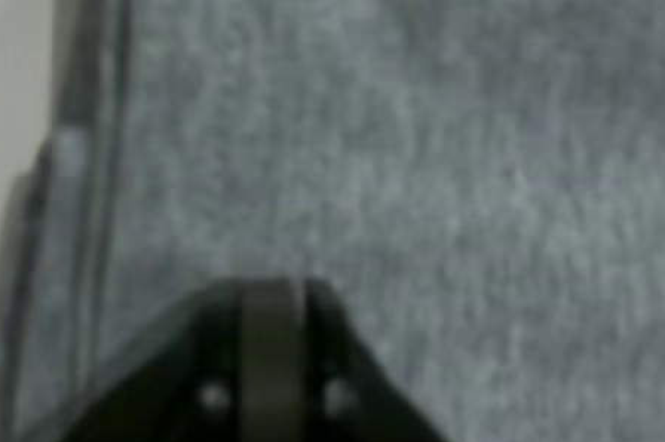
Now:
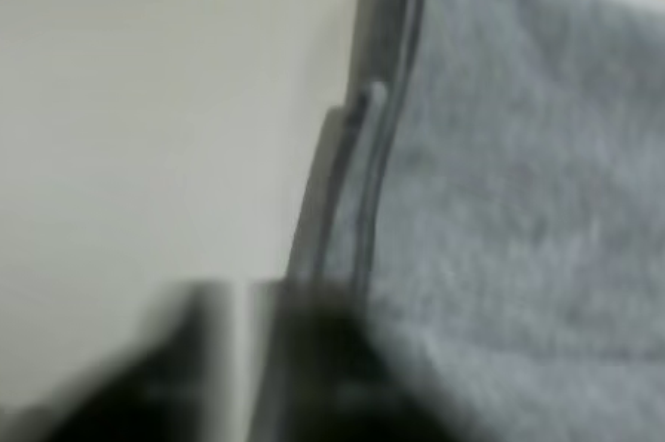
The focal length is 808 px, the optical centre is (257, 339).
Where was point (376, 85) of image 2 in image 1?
moved
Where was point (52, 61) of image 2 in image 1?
out of view
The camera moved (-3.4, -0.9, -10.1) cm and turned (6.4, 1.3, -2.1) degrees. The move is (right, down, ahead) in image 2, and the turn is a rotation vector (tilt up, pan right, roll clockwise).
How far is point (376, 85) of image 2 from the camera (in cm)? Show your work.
In image 1: it moved, so can't triangulate
Depth by eye ≈ 19.1 cm
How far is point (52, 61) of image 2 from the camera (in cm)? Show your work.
In image 1: out of view, so can't triangulate
Depth by eye ≈ 19.7 cm
